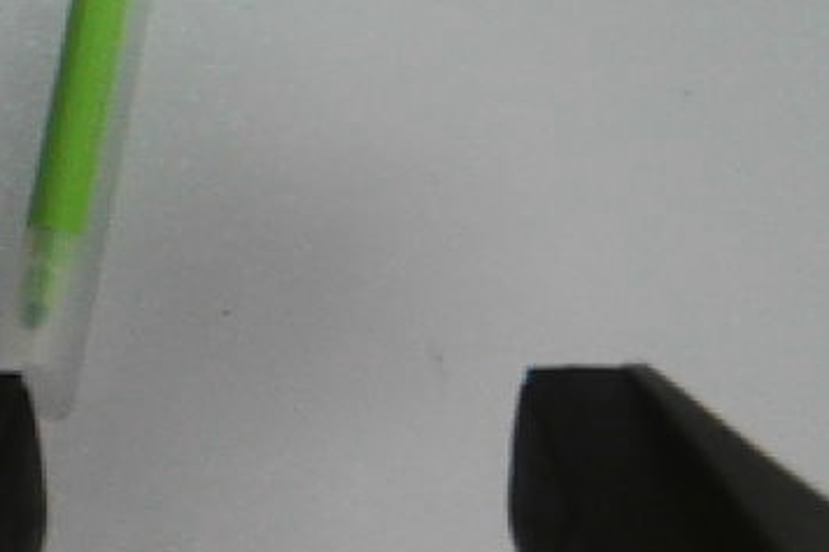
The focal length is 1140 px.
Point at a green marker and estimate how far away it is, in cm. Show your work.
Pixel: (61, 201)
Edge pixels: (50, 113), (105, 123)
Span in the image = √((105 - 50)² + (123 - 113)²) = 56 px
Actual span ≈ 1.5 cm
Distance = focal length × actual span / span in the image = 1140 × 1.5 / 56 = 30.5 cm
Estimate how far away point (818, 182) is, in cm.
32.0
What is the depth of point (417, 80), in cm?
32.9
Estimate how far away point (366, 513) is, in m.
0.296
